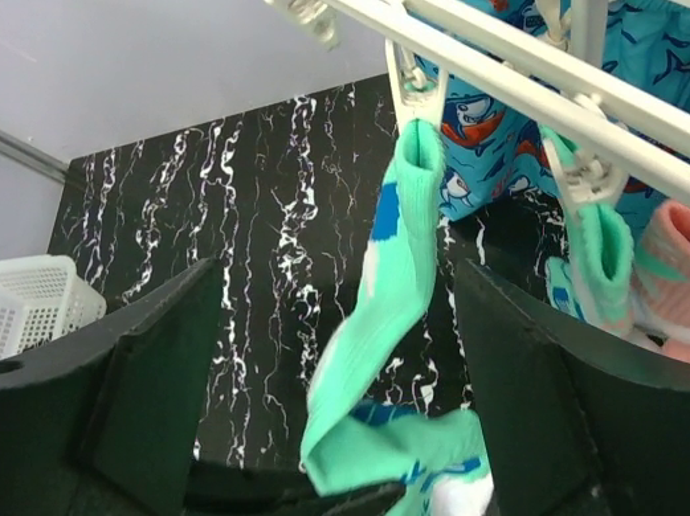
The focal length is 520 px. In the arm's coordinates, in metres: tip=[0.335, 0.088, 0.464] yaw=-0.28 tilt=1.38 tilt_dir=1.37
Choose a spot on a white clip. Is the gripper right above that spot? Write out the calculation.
White clip: pixel (419, 95)
Going straight down, the gripper lands at: (528, 417)
Error right in the image ≈ 0.022 m, ignoring height (the point only appears left of the landing spot because of the viewpoint)
Error up in the image ≈ 0.075 m
Image right, in the arm's axes = (cos(yaw), sin(yaw)) = (cos(-0.28), sin(-0.28)) = (0.961, -0.276)
Image up, in the arm's axes = (-sin(yaw), cos(yaw)) = (0.276, 0.961)
Move = error right × image right + error up × image up = 0.022 × (0.961, -0.276) + 0.075 × (0.276, 0.961) = (0.042, 0.066) m
New position = tip + move = (0.335, 0.088) + (0.042, 0.066) = (0.377, 0.154) m
Distance to move = √(0.042² + 0.066²) = 0.078 m
Lined up (within 0.02 m)? 0.078 ≥ 0.02, so no
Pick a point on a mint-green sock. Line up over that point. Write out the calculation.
Mint-green sock: pixel (354, 449)
Going straight down, the gripper lands at: (528, 417)
Error right in the image ≈ -0.057 m
Error up in the image ≈ -0.039 m
Image right, in the arm's axes = (cos(yaw), sin(yaw)) = (cos(-0.28), sin(-0.28)) = (0.961, -0.276)
Image up, in the arm's axes = (-sin(yaw), cos(yaw)) = (0.276, 0.961)
Move = error right × image right + error up × image up = -0.057 × (0.961, -0.276) + (-0.039) × (0.276, 0.961) = (-0.066, -0.022) m
New position = tip + move = (0.335, 0.088) + (-0.066, -0.022) = (0.269, 0.066) m
Distance to move = √((-0.066)² + (-0.022)²) = 0.070 m
Lined up to begin with (within 0.02 m)? 0.070 ≥ 0.02, so no
